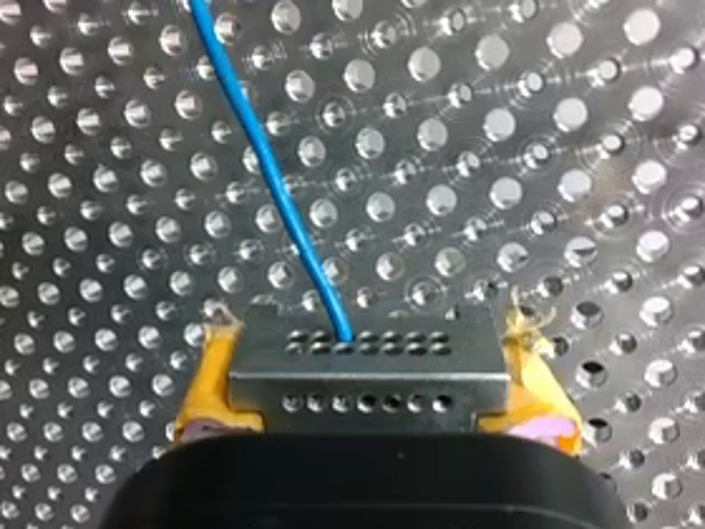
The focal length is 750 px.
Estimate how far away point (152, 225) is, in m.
0.27
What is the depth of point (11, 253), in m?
0.29
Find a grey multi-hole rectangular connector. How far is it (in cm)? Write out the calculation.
Location: (416, 379)
Edges: (232, 370), (504, 370)
Apparent size = 504 - 232 = 272 px
Actual size ≈ 4.3 cm
Distance from the camera = focal length · actual size / apparent size = 750 · 4.3 / 272 = 11.9 cm
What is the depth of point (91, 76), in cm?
25.4
